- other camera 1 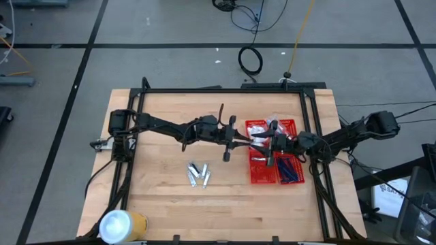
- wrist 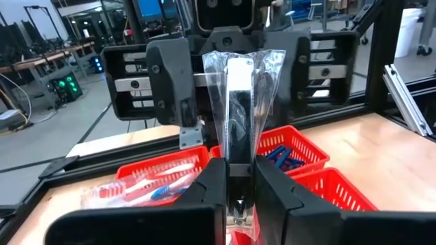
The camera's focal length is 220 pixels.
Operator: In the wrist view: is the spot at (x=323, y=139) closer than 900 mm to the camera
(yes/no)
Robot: yes
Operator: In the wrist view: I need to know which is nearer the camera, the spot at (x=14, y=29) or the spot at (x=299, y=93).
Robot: the spot at (x=299, y=93)
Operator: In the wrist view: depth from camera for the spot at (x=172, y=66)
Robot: 141 mm
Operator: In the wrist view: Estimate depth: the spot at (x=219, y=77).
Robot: 103 mm
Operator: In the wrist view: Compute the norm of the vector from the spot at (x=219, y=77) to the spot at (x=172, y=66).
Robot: 51 mm
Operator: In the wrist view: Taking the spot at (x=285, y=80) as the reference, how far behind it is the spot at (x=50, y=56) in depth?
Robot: 3755 mm
